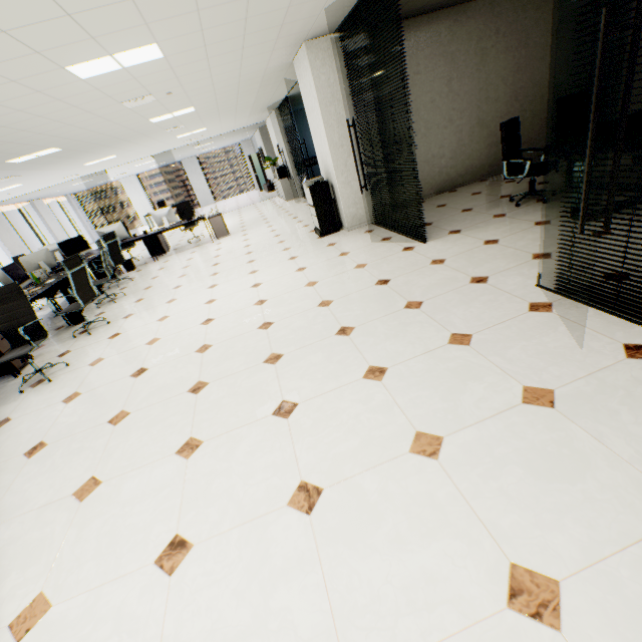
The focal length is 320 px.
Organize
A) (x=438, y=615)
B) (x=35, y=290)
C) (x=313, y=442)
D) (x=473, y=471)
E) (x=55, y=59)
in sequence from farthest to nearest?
1. (x=35, y=290)
2. (x=55, y=59)
3. (x=313, y=442)
4. (x=473, y=471)
5. (x=438, y=615)

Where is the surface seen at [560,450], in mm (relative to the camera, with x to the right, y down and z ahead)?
(1215, 660, 1630)

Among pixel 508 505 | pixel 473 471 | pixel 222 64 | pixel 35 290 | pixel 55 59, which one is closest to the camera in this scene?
pixel 508 505

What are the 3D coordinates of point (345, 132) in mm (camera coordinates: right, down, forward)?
(431, -3300, 5633)

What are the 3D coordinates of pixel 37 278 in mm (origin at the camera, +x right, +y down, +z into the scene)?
(-5718, -860, 6477)

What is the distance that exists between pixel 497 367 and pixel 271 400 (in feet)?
5.53

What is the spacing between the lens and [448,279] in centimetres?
352

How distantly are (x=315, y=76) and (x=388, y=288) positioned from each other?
3.95 meters

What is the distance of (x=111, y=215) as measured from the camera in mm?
77750

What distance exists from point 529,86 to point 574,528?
8.23 m

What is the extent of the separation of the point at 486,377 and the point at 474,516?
0.96 m

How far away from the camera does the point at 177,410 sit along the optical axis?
2803mm

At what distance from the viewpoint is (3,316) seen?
408 cm

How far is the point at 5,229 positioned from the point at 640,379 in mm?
19735

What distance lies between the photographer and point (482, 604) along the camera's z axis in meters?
1.22

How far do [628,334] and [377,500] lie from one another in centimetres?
202

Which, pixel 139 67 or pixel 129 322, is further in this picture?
pixel 129 322

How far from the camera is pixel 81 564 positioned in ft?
5.93

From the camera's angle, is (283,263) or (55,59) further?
(283,263)

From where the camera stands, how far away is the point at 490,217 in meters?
4.85

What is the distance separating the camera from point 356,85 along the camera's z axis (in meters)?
5.38

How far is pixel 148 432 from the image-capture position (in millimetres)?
2648
